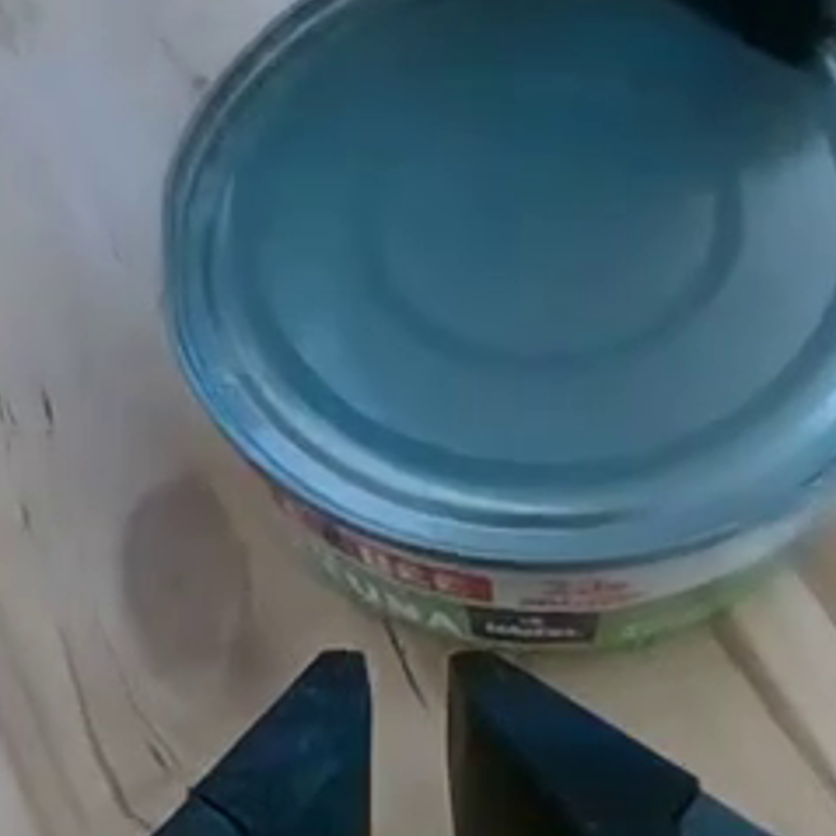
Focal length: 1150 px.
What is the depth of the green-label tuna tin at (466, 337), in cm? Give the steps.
Physical span ≈ 7.0 cm
Endpoints: (279, 494), (793, 66)
Span in the image = √((793 - 279)² + (494 - 66)²) = 669 px
Depth = focal length × physical span / span in the image = 1150 × 7.0 / 669 = 12.0 cm
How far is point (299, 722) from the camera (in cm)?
8.8
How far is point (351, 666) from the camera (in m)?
0.102
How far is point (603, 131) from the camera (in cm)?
12.0
